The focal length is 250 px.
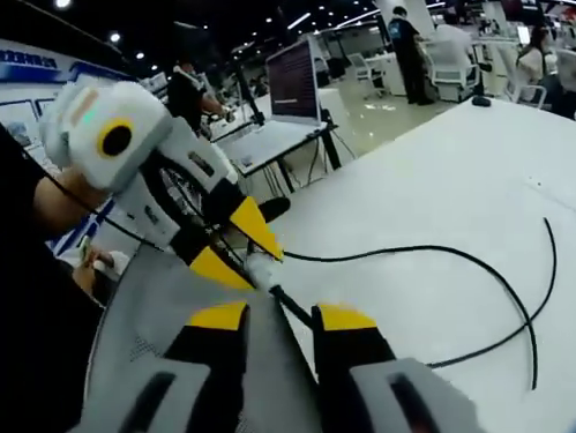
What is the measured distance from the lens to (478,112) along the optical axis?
0.668 m

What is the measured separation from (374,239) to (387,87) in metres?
4.495

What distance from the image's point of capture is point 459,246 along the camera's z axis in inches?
13.35

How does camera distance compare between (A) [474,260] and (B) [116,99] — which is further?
(A) [474,260]

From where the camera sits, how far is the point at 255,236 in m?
0.162

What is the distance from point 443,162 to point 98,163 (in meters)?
0.681

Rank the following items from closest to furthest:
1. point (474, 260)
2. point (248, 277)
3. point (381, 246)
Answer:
point (248, 277), point (474, 260), point (381, 246)

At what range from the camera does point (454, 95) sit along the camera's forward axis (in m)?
2.248

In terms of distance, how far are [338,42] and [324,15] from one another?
796 millimetres

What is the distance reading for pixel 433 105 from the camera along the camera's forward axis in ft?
9.188

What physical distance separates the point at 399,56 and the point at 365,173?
329.5cm

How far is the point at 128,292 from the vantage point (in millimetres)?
226

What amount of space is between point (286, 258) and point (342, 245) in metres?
0.115

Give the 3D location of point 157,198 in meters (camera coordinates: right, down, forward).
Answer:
(-0.098, -0.013, 0.165)

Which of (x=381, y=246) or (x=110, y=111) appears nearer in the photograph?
(x=110, y=111)

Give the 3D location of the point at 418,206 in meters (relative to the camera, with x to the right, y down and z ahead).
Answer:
(0.272, -0.018, 0.458)

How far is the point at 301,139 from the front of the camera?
0.603 meters

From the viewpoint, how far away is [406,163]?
0.599 meters

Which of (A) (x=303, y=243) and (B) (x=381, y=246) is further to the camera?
(A) (x=303, y=243)

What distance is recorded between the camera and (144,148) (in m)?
0.146

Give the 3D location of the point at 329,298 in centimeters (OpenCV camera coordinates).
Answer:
(6.7, 13.4, 37.7)

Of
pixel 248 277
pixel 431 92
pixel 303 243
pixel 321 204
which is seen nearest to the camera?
pixel 248 277

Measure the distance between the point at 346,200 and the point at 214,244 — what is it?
45.6 cm
